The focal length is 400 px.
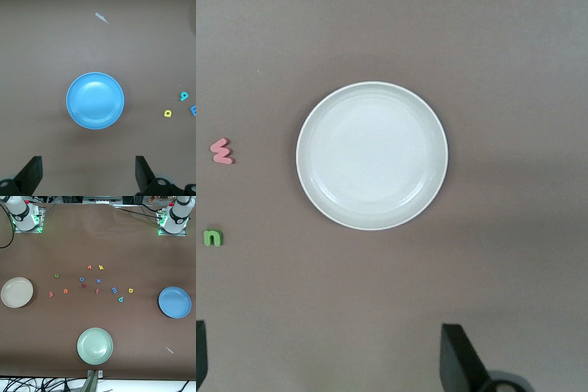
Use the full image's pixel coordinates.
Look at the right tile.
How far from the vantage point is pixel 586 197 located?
1.934ft

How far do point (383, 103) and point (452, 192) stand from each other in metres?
0.158

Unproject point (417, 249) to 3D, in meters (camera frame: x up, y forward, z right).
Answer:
(-0.077, 0.592, 0.036)

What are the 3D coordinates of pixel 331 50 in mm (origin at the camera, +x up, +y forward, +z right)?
(187, 501, -77)

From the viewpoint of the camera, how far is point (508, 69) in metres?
0.528

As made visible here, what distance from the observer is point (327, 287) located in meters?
0.600

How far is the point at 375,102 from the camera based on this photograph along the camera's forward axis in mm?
518

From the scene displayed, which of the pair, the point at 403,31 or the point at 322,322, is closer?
the point at 403,31

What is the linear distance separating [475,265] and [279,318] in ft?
1.022

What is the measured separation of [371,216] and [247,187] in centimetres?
17.8

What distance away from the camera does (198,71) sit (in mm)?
493

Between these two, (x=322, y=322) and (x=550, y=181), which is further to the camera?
(x=322, y=322)

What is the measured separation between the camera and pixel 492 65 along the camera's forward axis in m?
0.525

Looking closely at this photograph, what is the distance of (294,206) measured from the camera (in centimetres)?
55.8

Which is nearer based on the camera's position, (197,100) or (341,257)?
(197,100)

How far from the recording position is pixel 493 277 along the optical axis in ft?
2.019

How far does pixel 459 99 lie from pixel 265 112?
257 millimetres
